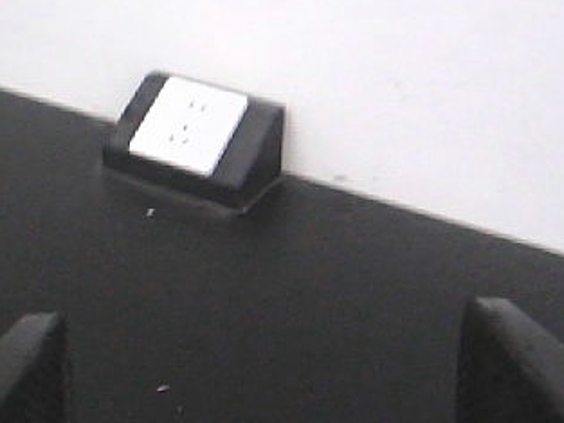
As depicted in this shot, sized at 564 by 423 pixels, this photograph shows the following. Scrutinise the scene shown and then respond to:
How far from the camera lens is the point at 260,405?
1.912 ft

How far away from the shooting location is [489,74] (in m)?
0.716

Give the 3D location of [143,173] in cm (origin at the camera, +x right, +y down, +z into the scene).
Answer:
(-12.5, -3.4, 80.1)

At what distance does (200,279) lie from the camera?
2.263 ft

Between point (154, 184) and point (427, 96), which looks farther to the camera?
point (154, 184)

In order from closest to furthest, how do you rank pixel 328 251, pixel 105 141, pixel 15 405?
1. pixel 15 405
2. pixel 328 251
3. pixel 105 141

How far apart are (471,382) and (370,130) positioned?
0.676 m

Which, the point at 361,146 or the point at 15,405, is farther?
the point at 361,146

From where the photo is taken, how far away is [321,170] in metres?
0.829

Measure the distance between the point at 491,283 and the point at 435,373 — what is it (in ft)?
0.403

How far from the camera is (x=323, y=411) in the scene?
1.911ft

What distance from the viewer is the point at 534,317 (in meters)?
0.681

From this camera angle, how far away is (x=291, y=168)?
841 mm

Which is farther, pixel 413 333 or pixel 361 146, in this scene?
pixel 361 146

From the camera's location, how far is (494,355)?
109 millimetres

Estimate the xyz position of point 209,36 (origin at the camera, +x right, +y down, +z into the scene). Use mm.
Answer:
(-67, -162, 816)

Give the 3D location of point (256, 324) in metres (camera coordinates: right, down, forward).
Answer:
(-0.018, 0.081, 0.649)

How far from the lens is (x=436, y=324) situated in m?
0.667

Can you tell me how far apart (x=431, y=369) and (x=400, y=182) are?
218mm

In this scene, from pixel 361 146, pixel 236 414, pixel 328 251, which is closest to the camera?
pixel 236 414

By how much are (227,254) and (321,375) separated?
15.1 cm

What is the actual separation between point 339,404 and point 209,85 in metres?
0.359

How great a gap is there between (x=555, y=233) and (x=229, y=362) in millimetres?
310
